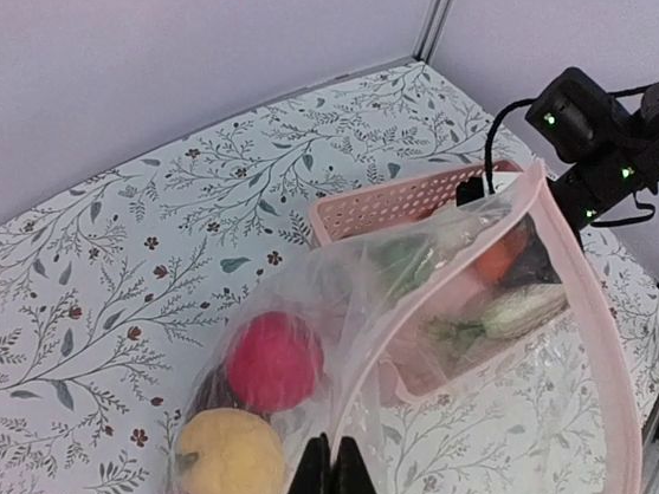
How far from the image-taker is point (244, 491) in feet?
0.689

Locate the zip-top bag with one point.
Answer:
(310, 266)

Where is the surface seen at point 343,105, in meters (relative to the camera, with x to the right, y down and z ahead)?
(0.022, -0.223, 0.609)

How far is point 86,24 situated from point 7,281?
302mm

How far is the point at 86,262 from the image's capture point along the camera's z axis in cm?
39.9

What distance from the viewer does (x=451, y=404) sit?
38.2 centimetres

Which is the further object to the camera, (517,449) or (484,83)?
(484,83)

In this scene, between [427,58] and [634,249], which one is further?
[427,58]

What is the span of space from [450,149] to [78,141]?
528 millimetres

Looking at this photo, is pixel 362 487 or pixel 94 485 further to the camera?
pixel 94 485

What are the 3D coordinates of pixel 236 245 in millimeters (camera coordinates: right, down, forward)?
(-105, -2, 444)

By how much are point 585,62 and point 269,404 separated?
0.674 metres

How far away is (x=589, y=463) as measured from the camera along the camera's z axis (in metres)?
0.357

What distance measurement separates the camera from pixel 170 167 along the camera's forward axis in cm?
48.8

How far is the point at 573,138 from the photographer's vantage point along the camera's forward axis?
0.971 feet

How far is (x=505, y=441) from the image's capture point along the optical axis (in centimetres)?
36.6

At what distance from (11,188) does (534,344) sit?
0.668 metres

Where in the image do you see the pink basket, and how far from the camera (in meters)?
(393, 201), 0.434 meters

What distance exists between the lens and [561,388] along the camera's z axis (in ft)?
1.336
